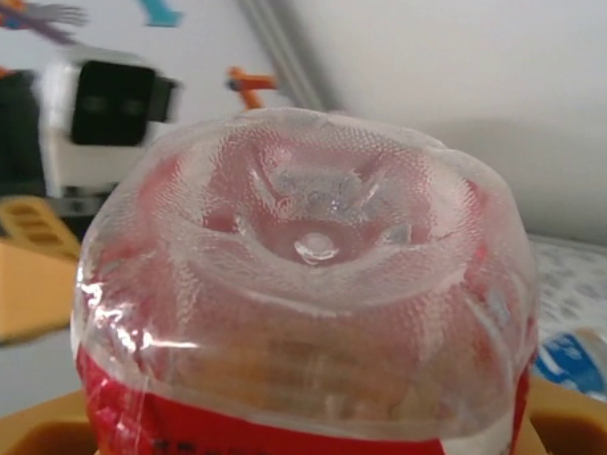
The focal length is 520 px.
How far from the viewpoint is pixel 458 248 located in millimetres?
69

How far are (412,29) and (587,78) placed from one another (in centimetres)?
24.5

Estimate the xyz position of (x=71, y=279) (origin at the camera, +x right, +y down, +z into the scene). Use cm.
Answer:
(-7.7, 1.7, 17.5)

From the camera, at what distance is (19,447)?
66 millimetres

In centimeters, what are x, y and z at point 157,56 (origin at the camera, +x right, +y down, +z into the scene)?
(-22.2, -26.0, 78.2)

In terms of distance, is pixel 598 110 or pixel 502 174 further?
pixel 502 174

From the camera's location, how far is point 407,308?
0.196 feet

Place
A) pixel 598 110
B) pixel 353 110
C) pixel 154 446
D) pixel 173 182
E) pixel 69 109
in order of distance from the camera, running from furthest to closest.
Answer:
1. pixel 353 110
2. pixel 598 110
3. pixel 69 109
4. pixel 173 182
5. pixel 154 446

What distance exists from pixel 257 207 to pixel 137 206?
1.6 cm

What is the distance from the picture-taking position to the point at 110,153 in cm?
25.6

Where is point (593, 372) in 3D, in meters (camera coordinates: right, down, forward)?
(0.260, 0.130, 0.471)

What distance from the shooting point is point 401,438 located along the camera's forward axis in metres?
0.05

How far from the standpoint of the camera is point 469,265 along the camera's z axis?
0.07 meters

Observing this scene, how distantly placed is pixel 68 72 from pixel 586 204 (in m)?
0.65

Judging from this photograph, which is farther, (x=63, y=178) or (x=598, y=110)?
(x=598, y=110)

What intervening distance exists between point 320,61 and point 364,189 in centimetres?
88.8

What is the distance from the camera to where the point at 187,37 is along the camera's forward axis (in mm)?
802

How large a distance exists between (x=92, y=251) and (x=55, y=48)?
2.478ft

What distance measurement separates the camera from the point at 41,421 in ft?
0.23

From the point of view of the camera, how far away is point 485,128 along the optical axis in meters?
0.72

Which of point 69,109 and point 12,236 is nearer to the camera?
point 12,236

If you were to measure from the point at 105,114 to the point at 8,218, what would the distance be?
0.07 meters

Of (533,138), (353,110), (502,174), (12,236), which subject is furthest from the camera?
(353,110)
